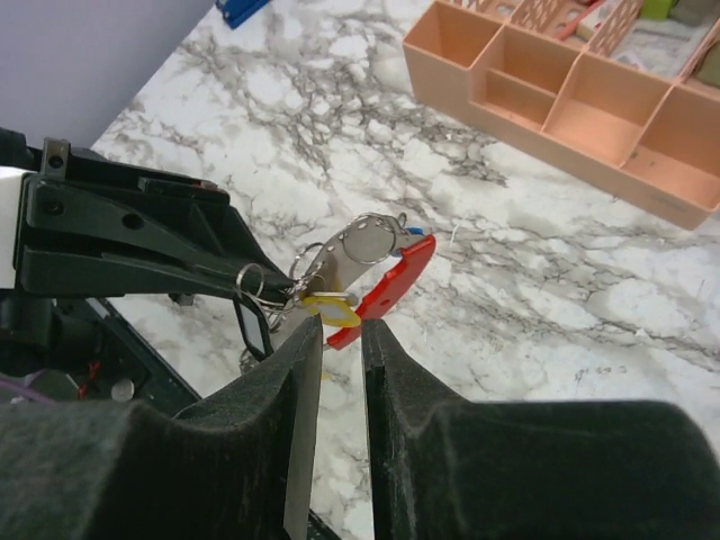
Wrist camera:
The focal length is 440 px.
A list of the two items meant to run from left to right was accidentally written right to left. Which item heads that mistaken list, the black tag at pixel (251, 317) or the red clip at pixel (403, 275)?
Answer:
The red clip
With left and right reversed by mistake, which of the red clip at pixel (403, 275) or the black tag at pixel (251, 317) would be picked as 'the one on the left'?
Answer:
The red clip
